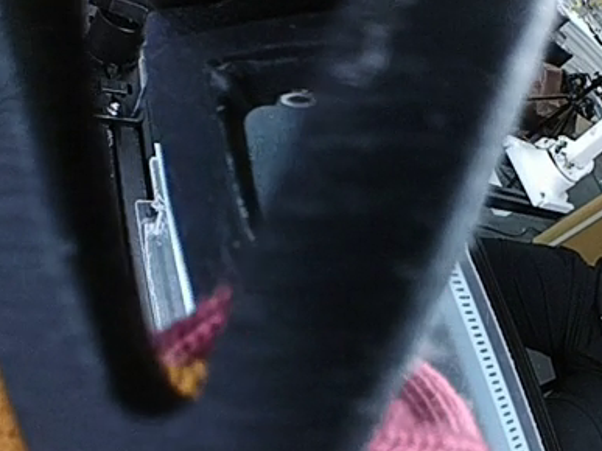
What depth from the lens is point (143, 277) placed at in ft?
1.449

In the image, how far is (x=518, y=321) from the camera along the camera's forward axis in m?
0.974

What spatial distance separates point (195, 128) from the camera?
0.083m

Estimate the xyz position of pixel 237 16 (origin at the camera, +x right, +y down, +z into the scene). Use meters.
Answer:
(-0.011, -0.035, 0.085)

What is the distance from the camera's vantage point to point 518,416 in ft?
2.018

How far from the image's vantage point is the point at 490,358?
64.3 centimetres

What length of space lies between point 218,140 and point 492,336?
2.174 ft

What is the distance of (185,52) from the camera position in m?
0.086

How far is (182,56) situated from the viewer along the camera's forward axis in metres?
0.086

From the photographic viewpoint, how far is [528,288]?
0.949 m

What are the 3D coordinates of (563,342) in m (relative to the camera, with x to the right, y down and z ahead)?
(0.516, 0.223, 0.941)

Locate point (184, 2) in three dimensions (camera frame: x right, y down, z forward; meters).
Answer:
(-0.020, -0.039, 0.086)

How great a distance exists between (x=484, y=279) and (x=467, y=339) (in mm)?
127

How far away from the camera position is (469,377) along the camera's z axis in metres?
0.597
